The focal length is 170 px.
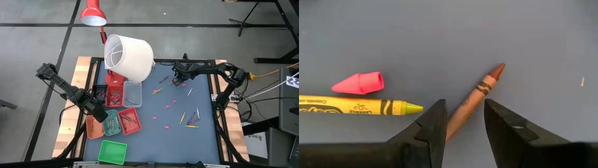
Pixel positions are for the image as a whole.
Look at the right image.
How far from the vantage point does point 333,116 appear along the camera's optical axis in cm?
9.7

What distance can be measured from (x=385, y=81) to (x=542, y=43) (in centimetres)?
11.1

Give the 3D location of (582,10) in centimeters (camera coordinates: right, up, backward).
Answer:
(10.2, 5.5, -12.8)

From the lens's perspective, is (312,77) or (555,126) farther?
(555,126)

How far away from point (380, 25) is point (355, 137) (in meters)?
0.067

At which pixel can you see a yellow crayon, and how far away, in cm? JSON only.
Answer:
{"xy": [343, 106], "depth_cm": 9.1}

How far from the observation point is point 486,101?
0.103 meters

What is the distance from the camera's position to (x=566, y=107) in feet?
0.432

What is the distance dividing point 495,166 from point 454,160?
0.031 m

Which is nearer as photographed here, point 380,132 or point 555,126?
point 380,132

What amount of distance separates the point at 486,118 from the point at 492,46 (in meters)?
0.048

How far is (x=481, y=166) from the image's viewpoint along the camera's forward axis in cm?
12.0

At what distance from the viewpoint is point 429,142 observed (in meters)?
0.061

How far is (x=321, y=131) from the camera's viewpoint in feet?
0.317

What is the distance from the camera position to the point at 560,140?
0.203ft

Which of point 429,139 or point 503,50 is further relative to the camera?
point 503,50

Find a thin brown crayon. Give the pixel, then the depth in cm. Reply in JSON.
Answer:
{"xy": [477, 94], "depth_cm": 11.0}

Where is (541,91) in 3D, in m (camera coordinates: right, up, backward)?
(0.068, -0.005, -0.125)

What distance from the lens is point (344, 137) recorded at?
99 millimetres
